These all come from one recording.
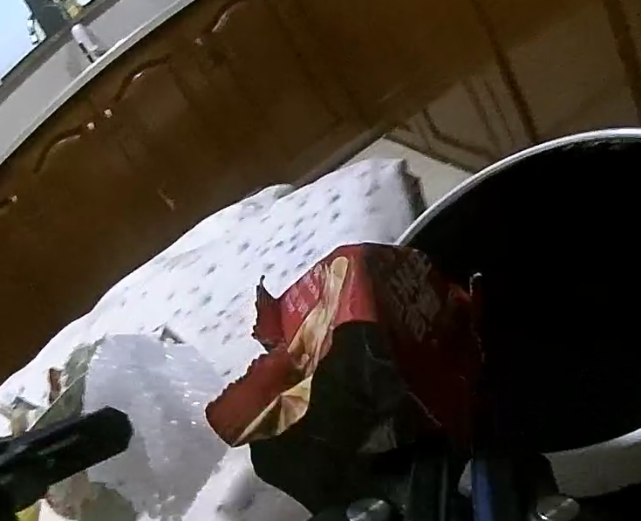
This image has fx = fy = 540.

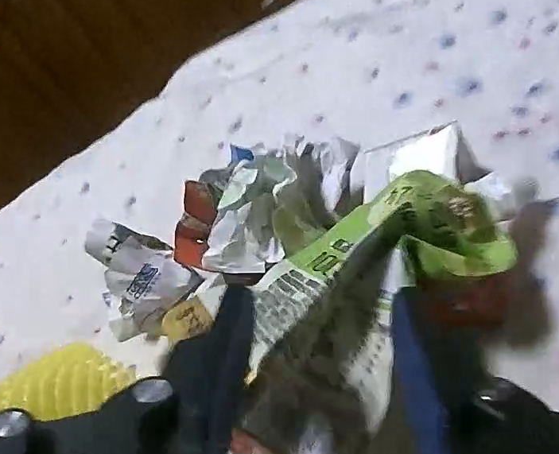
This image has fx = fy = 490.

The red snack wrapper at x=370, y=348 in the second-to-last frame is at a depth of 4.1 inches.
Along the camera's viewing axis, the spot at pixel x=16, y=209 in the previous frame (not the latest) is 61.6 inches out.
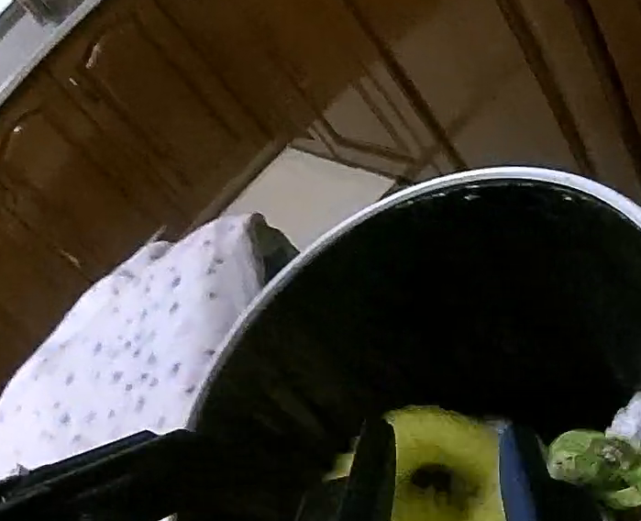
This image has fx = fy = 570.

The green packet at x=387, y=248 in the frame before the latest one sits 6.1 inches from the camera.
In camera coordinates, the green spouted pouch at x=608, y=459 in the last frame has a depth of 8.6 inches.
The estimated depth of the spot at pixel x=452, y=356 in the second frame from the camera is 3.5 inches.
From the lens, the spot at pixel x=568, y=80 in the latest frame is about 19.5 inches away.
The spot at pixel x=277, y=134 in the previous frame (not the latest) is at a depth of 13.0 inches.
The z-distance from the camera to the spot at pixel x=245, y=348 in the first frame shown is 14.3 inches.
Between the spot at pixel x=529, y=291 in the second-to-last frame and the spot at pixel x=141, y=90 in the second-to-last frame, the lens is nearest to the spot at pixel x=529, y=291 in the second-to-last frame.
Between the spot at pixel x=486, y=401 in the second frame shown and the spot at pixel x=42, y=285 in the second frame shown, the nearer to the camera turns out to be the spot at pixel x=486, y=401 in the second frame shown.
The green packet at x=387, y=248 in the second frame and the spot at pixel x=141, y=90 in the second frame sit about 61.1 inches from each other.
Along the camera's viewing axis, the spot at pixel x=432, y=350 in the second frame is 3.6 inches out.
